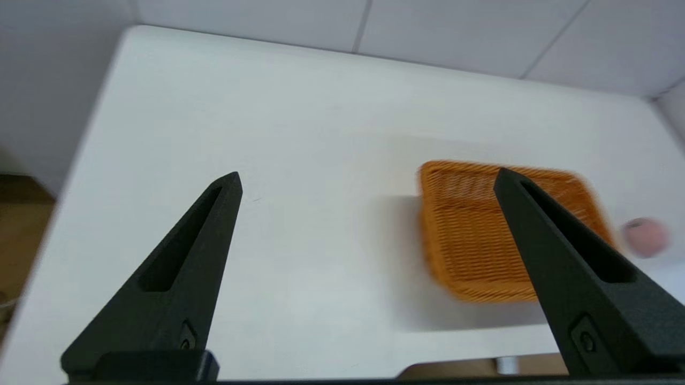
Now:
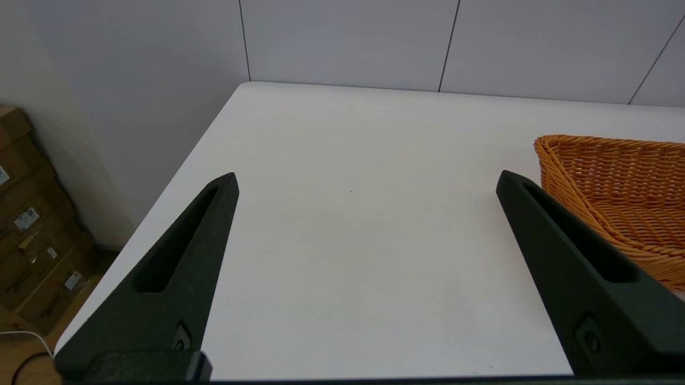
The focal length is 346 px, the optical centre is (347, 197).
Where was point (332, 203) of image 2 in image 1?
[237, 214]
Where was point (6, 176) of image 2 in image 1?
out of view
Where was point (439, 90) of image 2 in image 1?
[354, 51]
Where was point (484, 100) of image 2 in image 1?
[400, 67]
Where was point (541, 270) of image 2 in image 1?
on the gripper
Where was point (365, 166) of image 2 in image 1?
[271, 164]
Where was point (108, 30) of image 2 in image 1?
out of view
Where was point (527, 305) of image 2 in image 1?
[389, 308]
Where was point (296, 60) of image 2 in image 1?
[195, 8]
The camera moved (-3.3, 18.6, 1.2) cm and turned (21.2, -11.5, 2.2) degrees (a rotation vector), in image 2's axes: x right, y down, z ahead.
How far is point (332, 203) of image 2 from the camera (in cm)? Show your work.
Match in image 1: (237, 214)
Lens distortion: small
Corrected for the turn = (237, 214) rotated by (-21.2, 11.5, -2.2) degrees = (307, 351)
Shift in y = 351 − 203 = 148 px
Pixels from centre = 351 − 197 = 154 px
Depth = (focal length × move down − pixels from centre × move ahead) ÷ shift = (346 × 18.6 − 154 × 1.2) ÷ 148 = (6435.6 − 184.8) ÷ 148 = 6250.8 ÷ 148 = 42.2 cm
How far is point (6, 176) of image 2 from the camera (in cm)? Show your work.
Match in image 1: out of view, so can't triangulate
Depth ≈ 74.7 cm
